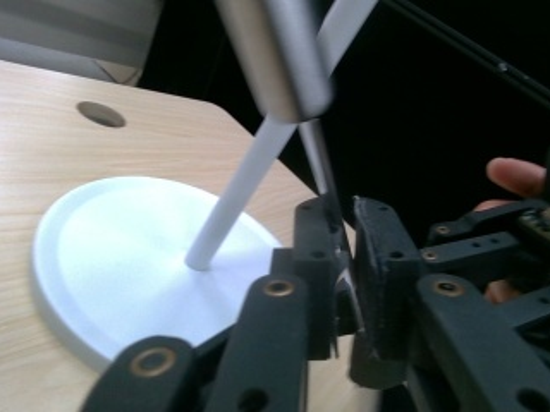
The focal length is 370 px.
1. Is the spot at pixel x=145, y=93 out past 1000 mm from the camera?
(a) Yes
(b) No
(b)
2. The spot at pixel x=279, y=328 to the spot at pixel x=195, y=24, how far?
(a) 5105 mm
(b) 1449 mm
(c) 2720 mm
(b)
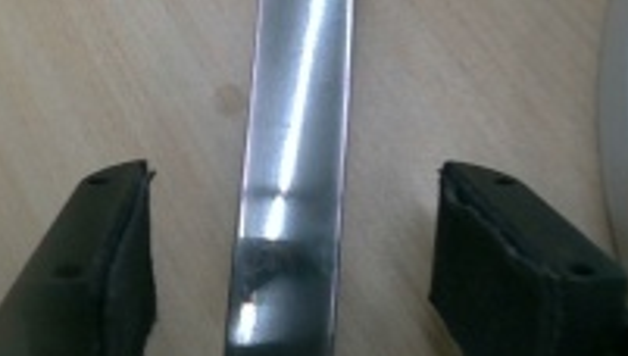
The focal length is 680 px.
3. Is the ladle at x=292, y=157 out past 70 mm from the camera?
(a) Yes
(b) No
(a)
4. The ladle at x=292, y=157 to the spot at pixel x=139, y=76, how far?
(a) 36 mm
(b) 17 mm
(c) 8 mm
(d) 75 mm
(a)
